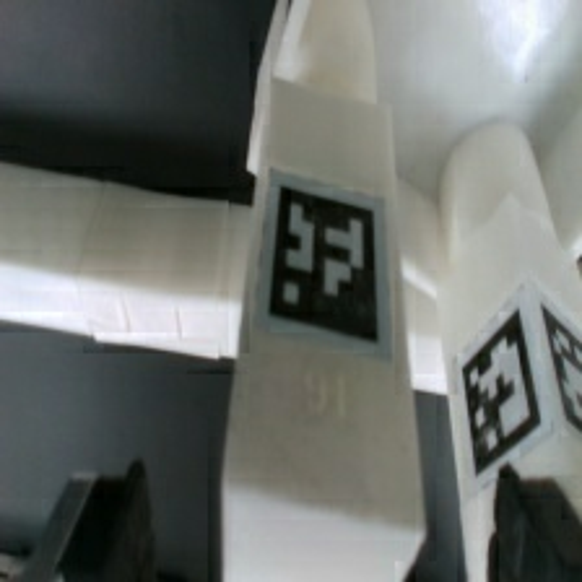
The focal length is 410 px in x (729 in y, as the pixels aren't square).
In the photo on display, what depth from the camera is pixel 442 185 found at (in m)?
0.16

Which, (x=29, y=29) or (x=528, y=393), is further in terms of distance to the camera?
(x=29, y=29)

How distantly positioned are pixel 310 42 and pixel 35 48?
99 millimetres

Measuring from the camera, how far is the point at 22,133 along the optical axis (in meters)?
0.16

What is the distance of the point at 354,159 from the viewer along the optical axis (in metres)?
0.10

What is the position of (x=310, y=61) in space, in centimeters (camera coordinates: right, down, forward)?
(0.5, -3.8, 12.5)

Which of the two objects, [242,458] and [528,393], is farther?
[528,393]

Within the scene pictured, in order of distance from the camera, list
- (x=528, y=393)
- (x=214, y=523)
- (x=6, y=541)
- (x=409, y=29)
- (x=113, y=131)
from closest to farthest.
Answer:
(x=528, y=393) → (x=409, y=29) → (x=113, y=131) → (x=214, y=523) → (x=6, y=541)

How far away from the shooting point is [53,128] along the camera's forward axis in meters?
0.16

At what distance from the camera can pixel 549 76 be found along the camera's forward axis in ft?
0.45

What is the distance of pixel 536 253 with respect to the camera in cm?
12.2

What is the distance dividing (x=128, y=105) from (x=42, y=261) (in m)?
0.05

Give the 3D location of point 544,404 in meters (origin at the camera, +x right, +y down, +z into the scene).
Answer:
(0.063, 0.017, 0.104)

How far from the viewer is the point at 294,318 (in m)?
0.08

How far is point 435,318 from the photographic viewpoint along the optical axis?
0.528 feet

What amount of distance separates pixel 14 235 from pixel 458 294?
170mm

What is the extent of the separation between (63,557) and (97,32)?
0.11 metres

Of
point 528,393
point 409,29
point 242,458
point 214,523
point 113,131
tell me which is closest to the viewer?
point 242,458

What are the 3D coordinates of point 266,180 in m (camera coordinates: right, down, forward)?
(-0.007, -0.014, 0.093)

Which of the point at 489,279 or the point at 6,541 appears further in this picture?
the point at 6,541

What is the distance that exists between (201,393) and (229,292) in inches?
3.57

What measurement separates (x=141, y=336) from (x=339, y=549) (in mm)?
122

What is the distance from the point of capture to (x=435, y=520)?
29.0 cm
